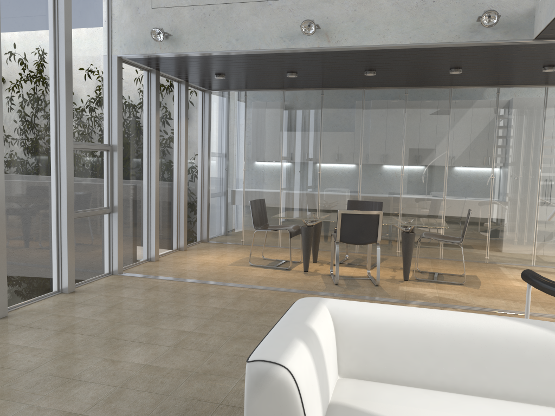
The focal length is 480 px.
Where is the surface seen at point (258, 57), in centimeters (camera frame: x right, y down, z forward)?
(-22, -178, 570)

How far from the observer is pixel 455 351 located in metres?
2.31

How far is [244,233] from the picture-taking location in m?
8.44

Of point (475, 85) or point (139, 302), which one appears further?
point (475, 85)

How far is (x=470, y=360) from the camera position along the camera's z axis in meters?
2.29

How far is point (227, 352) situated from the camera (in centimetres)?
367

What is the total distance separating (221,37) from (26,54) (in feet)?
6.56

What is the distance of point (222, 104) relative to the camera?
840 centimetres

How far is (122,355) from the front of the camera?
3572 mm

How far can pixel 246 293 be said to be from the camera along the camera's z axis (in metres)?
5.33

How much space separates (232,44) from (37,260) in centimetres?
309

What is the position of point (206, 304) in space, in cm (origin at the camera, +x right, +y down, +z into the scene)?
(-73, 98, 491)

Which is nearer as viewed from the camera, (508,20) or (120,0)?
(508,20)

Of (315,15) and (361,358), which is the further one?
(315,15)

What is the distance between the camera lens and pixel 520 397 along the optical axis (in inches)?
88.1

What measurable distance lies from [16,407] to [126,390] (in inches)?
24.1

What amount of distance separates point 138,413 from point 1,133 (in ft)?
9.33

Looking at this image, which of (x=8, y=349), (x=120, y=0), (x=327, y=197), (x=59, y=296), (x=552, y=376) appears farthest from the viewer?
(x=327, y=197)

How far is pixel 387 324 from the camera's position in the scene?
2.42 meters

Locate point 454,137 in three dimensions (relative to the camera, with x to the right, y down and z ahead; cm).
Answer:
(274, -109, 745)

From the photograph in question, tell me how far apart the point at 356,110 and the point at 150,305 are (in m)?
4.70

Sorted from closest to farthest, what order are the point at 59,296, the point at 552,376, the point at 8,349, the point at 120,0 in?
the point at 552,376, the point at 8,349, the point at 59,296, the point at 120,0

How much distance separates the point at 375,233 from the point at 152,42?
348 centimetres
